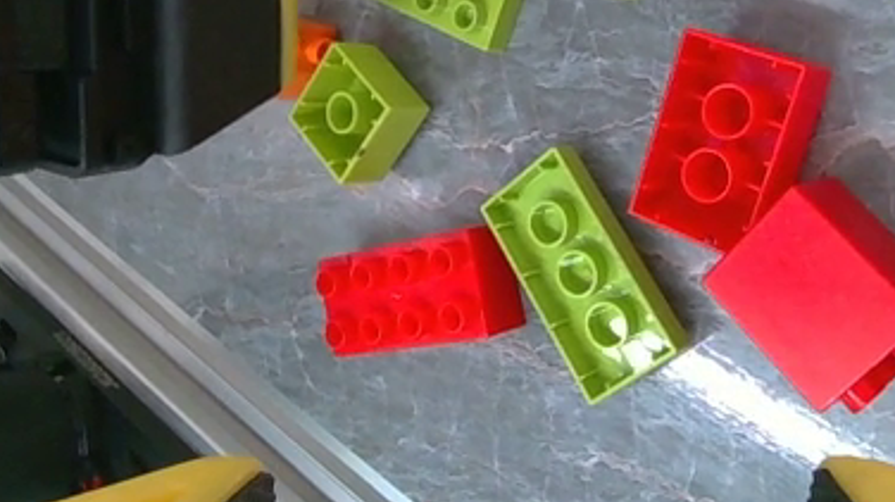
Q1. If the lime green brick near column 608, row 317 slides right in the image, does the sideways gap between it and the red block near column 824, row 289 get smaller?
(a) no
(b) yes
A1. b

Q2. To approach the lime green brick near column 608, row 317, should a gripper at the image's centre head left or right in the picture?
(a) right
(b) left
A2. a

Q3. Interpolating halfway from the red block near column 824, row 289 toward the red lego near column 434, row 289, is the new point to the left or right of where you started?
(a) right
(b) left
A3. b

